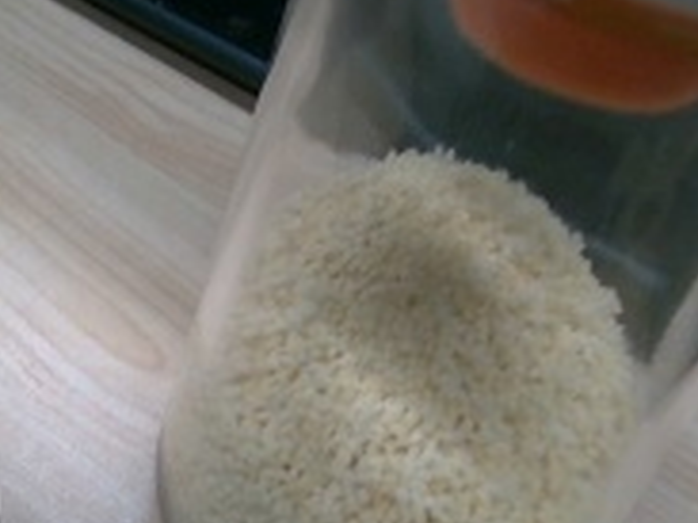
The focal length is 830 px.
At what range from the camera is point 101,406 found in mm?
89

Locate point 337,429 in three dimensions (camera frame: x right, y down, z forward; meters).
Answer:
(-0.001, 0.012, 0.059)

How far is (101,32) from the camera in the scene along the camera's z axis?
153 mm

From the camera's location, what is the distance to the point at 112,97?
13.8 centimetres

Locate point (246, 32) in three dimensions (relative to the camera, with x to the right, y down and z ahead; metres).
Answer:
(-0.019, -0.041, 0.152)

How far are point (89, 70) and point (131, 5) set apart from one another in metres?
0.017

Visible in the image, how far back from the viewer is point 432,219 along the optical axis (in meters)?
0.056

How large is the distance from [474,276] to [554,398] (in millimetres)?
11

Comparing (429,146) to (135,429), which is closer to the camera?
(429,146)

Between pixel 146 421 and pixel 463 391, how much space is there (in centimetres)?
4.4

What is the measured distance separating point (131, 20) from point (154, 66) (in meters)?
0.013

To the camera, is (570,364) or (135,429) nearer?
(570,364)

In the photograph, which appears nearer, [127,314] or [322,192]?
[322,192]

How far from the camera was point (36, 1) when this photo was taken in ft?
0.510

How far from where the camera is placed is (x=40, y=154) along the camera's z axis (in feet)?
0.396

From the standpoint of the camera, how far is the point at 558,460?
0.060 m

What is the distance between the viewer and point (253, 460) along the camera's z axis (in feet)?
0.201
